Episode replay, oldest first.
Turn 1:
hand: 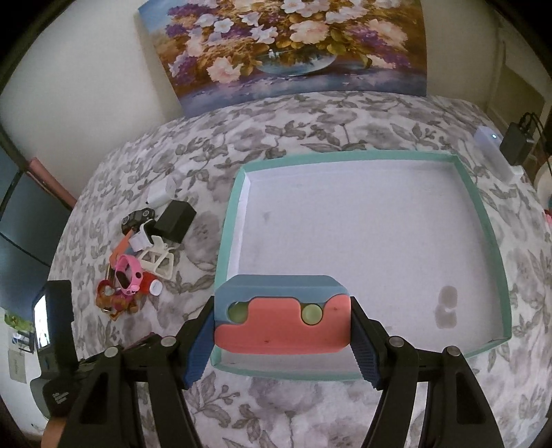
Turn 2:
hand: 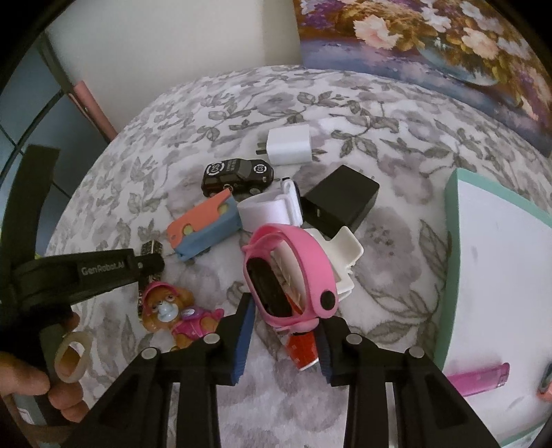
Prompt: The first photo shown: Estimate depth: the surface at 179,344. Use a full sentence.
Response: By my estimate, the surface at 179,344 is 0.071 m from the camera.

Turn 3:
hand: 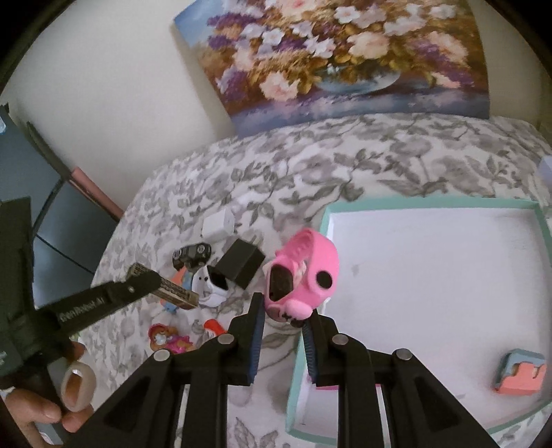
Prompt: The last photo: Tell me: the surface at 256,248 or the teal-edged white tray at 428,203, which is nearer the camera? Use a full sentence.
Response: Out of the surface at 256,248 and the teal-edged white tray at 428,203, closest to the camera is the teal-edged white tray at 428,203.

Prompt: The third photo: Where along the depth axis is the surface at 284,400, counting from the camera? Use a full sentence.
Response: Relative to the camera, the surface at 284,400 sits at a depth of 0.166 m.

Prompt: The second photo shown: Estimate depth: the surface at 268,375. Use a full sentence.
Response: The estimated depth of the surface at 268,375 from the camera is 0.128 m.

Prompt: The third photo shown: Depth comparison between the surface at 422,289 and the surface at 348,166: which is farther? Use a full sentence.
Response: Given the surface at 422,289 and the surface at 348,166, the farther one from the lens is the surface at 348,166.

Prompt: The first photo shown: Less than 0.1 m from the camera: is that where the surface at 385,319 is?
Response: no

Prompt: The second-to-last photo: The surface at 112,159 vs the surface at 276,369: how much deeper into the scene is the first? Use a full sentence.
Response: The distance from the camera to the surface at 112,159 exceeds that to the surface at 276,369 by 0.228 m.

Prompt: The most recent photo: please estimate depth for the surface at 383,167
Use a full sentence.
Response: Relative to the camera, the surface at 383,167 sits at a depth of 0.256 m.

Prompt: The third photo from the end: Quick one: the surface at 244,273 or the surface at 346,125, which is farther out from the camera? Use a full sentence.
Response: For the surface at 346,125 versus the surface at 244,273, the deeper object is the surface at 346,125.

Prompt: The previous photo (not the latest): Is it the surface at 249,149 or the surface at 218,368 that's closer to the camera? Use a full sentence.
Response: Between the surface at 249,149 and the surface at 218,368, the one that comes first in depth is the surface at 218,368.

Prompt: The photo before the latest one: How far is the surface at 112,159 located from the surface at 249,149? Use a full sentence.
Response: Measured in 3D, the distance from the surface at 112,159 to the surface at 249,149 is 0.395 m.

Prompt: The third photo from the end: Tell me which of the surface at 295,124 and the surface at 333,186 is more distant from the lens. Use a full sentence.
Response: For the surface at 295,124 versus the surface at 333,186, the deeper object is the surface at 295,124.

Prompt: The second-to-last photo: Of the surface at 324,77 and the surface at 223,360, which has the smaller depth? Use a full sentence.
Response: For the surface at 324,77 versus the surface at 223,360, closer to the camera is the surface at 223,360.

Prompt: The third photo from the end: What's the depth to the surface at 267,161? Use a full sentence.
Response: The surface at 267,161 has a depth from the camera of 0.250 m.

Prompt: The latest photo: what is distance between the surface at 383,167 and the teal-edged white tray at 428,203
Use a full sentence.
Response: Between the surface at 383,167 and the teal-edged white tray at 428,203, the distance is 0.100 m.

